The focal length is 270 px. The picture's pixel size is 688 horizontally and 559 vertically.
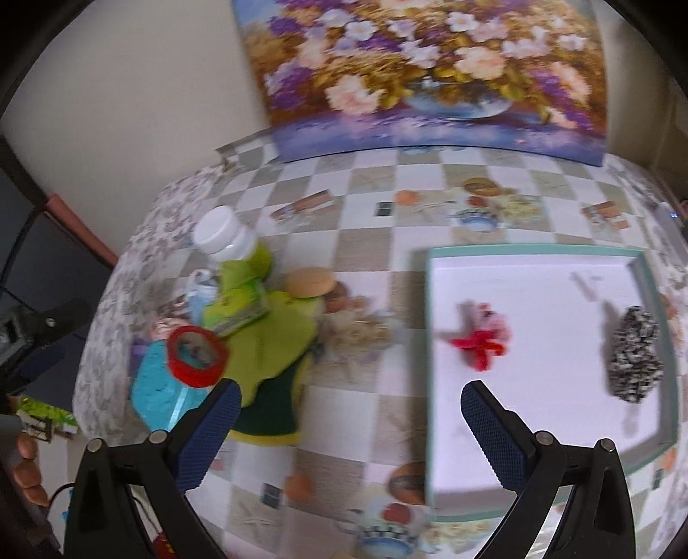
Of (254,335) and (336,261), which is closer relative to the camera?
(254,335)

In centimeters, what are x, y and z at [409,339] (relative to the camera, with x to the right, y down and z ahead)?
(5.5, 3.2, 23.0)

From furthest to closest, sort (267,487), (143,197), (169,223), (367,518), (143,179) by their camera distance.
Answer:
(143,197), (143,179), (169,223), (267,487), (367,518)

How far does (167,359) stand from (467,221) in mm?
322

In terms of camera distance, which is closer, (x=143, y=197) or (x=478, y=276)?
(x=478, y=276)

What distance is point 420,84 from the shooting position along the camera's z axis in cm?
27.4

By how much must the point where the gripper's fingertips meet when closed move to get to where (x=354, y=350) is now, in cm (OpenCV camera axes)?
(0.5, 0.7, 11.0)

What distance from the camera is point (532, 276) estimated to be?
21.7 cm

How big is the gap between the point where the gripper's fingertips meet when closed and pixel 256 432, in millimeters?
91

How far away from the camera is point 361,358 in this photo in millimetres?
234

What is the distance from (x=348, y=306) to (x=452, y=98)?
1.107ft

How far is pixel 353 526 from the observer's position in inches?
6.50

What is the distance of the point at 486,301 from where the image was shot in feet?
0.726

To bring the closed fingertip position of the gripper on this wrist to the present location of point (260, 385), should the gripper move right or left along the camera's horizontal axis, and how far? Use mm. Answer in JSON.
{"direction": "left", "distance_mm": 67}

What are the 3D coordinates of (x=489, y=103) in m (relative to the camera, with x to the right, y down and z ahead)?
(0.208, -0.293, 0.263)

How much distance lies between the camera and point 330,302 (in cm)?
26.9

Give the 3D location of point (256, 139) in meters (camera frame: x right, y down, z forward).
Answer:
(-0.183, -0.326, 0.432)

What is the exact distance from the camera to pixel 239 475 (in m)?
0.207

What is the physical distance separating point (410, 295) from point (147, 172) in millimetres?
860

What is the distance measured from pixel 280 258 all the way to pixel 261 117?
1.257ft

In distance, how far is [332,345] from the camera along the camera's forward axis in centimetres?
24.7

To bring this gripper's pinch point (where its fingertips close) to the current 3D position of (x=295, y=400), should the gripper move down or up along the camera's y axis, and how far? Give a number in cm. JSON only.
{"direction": "down", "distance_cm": 3.9}

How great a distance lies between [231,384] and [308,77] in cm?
42.8

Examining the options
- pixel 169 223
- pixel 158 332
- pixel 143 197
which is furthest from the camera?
pixel 143 197

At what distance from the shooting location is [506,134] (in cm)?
29.0

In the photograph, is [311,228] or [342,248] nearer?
[342,248]

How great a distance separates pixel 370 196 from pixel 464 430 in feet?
0.943
